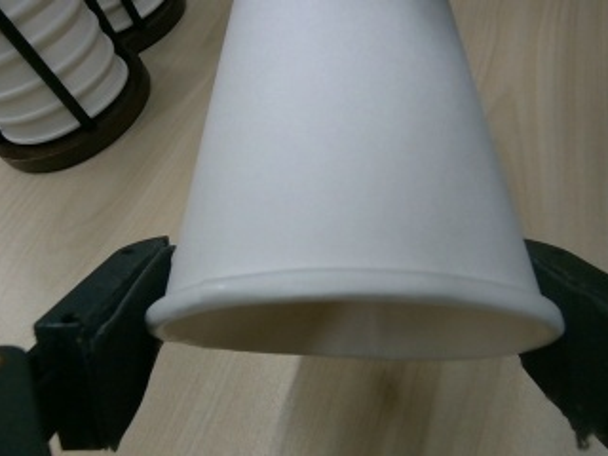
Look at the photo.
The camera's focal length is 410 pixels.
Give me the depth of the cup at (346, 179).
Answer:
60 mm.
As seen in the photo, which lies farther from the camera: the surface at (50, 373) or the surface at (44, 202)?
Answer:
The surface at (44, 202).
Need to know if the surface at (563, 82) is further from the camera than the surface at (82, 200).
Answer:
No.
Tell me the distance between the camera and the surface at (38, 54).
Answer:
203 mm.
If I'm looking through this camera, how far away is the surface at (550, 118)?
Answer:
185 mm.
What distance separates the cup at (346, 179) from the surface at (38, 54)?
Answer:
215 mm.
